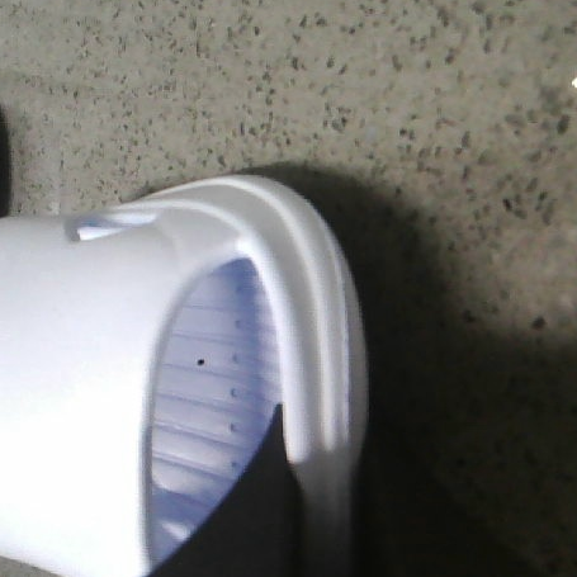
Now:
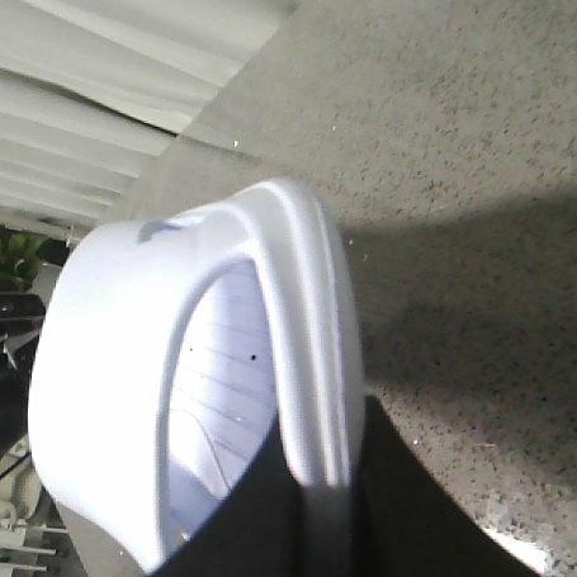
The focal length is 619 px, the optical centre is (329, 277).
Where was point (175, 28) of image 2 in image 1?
out of view
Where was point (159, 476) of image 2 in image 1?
moved
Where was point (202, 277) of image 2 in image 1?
moved
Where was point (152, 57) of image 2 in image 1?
out of view
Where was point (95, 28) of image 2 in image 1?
out of view
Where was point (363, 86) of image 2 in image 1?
out of view
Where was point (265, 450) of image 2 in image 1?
on the gripper
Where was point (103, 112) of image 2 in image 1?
out of view
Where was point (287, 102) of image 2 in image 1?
out of view
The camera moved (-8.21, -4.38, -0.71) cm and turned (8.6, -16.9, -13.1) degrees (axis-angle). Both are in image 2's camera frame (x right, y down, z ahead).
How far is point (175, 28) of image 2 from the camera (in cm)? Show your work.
Match in image 1: out of view, so can't triangulate
Depth ≈ 67.1 cm
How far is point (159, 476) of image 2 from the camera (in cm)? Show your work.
Match in image 1: it moved, so can't triangulate
Depth ≈ 10.5 cm
